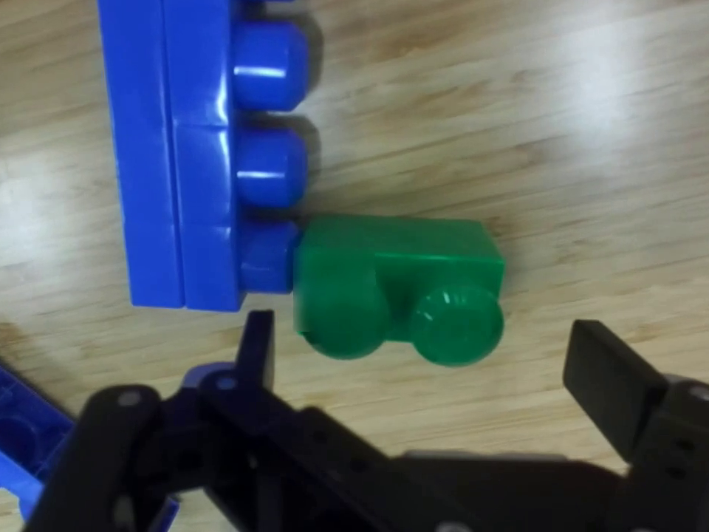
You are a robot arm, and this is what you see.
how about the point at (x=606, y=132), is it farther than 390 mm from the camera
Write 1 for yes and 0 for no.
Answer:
0
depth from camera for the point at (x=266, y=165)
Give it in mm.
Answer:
That's 170 mm.
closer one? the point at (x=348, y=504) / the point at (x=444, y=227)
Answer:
Should be the point at (x=348, y=504).
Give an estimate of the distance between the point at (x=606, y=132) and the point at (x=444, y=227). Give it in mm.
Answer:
Close to 63 mm.
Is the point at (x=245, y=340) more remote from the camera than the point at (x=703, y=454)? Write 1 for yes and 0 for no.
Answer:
1
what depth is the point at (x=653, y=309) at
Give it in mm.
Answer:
Approximately 214 mm.
